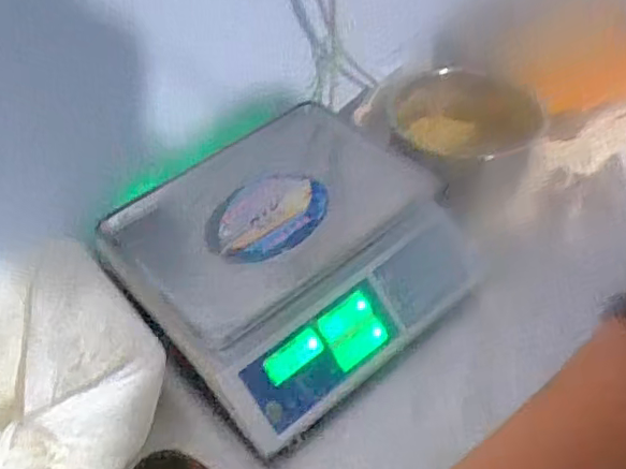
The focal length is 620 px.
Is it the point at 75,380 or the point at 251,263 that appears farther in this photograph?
the point at 251,263

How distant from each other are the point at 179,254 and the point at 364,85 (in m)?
0.45

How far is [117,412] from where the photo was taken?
576 mm

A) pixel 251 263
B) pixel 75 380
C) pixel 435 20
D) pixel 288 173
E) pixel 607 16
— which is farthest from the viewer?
pixel 607 16

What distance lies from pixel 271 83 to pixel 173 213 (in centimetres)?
25.5

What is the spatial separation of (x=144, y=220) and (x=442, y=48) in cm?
56.3

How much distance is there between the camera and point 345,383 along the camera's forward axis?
65.5 cm

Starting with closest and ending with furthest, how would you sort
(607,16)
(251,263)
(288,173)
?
(251,263), (288,173), (607,16)

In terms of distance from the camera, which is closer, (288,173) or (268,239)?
(268,239)

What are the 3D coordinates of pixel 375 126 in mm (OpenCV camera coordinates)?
(82, -144, 838)

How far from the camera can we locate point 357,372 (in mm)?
663

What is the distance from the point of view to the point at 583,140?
915mm

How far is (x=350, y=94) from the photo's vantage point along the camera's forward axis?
96.0 centimetres

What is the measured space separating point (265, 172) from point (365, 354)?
0.25 metres

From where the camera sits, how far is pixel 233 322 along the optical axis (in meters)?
0.62

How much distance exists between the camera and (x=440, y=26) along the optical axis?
92.5 centimetres

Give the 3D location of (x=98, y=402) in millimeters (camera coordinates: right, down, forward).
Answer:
(-209, 164, 587)

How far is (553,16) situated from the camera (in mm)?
1029

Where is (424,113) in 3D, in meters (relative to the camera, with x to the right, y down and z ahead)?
(0.157, -0.170, 0.890)

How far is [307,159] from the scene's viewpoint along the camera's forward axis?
0.79m

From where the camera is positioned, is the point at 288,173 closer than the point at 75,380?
No

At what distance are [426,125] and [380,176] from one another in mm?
192

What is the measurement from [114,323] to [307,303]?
0.673 feet
